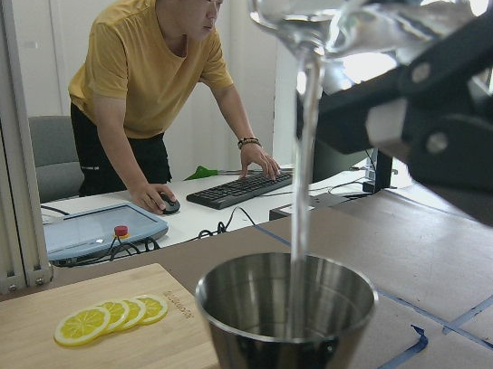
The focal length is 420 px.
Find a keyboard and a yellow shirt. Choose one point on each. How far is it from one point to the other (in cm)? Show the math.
Keyboard: pixel (226, 194), depth ≈ 128.1 cm
Yellow shirt: pixel (130, 65), depth ≈ 134.7 cm
Gap in the image plane ≈ 51.9 cm
Depth gap = 134.7 - 128.1 = 6.6 cm
Straight-line distance = sqrt(gap in the image plane^2 + depth gap^2) = sqrt(51.9^2 + 6.6^2) = 52.3 cm
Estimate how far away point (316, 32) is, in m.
0.10
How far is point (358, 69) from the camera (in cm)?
11.6
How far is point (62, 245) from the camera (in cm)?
88.5
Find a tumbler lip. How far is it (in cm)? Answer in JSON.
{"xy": [365, 319], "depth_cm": 12.6}
